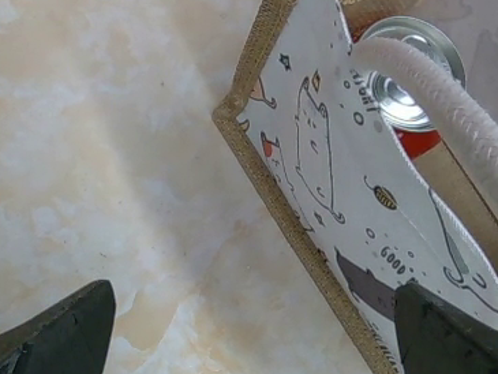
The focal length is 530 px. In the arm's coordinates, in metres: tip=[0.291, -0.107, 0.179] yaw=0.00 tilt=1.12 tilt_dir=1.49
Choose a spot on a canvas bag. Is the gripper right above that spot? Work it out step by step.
Canvas bag: pixel (355, 186)
Spot straight below the gripper: (209, 330)
Error right in the image ≈ 0.050 m
Error up in the image ≈ 0.053 m
Image right, in the arm's axes = (cos(yaw), sin(yaw)) = (cos(0.00), sin(0.00)) = (1.000, 0.000)
Image up, in the arm's axes = (-sin(yaw), cos(yaw)) = (0.000, 1.000)
Move = error right · image right + error up · image up = 0.050 · (1.000, 0.000) + 0.053 · (0.000, 1.000) = (0.050, 0.053) m
New position = tip + move = (0.291, -0.107) + (0.050, 0.053) = (0.341, -0.054) m
Distance to move = √(0.050² + 0.053²) = 0.073 m
Lined up (within 0.02 m)? 0.073 ≥ 0.02, so no
